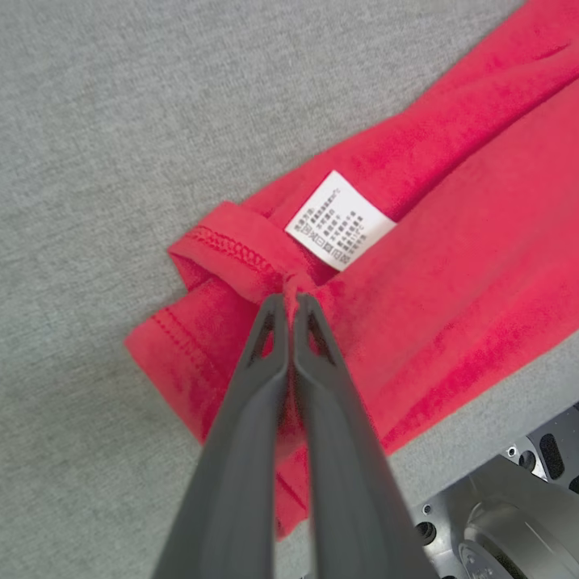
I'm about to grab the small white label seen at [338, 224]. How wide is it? 2.8 centimetres
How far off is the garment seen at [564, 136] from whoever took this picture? 15.5 centimetres
